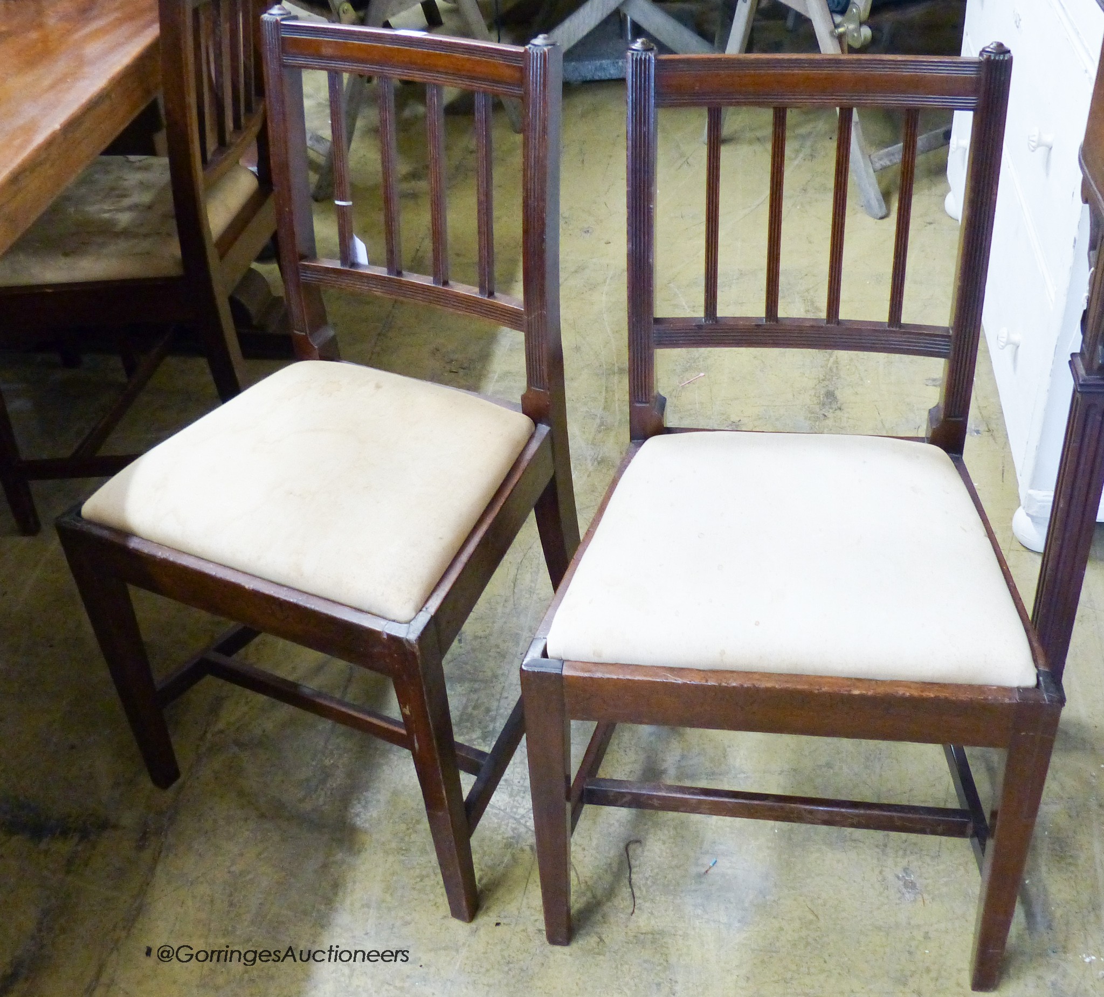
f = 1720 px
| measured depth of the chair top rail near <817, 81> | 73 in |
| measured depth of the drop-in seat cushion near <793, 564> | 69 in |
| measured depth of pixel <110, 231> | 97 in |
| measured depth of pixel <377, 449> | 77 in |
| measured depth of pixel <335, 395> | 81 in |
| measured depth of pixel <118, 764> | 89 in |
